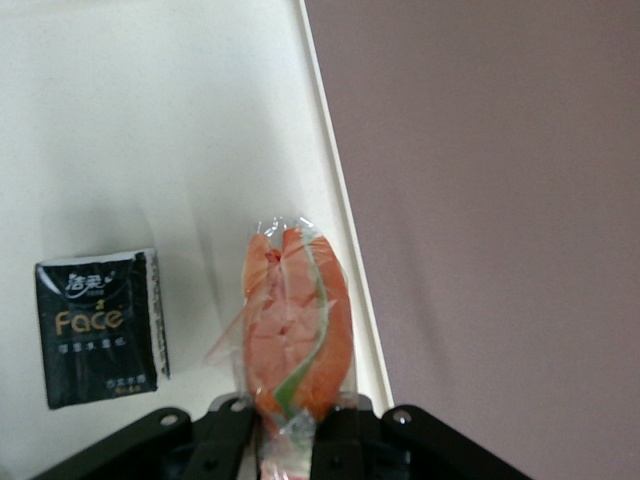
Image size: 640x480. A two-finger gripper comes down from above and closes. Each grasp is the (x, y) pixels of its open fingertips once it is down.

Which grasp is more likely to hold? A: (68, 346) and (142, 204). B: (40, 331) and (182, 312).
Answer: B

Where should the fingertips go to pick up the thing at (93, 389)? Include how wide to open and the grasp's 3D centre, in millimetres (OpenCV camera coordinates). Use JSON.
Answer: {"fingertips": [[109, 242], [111, 401]], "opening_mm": 88, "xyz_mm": [-119, 45, 212]}

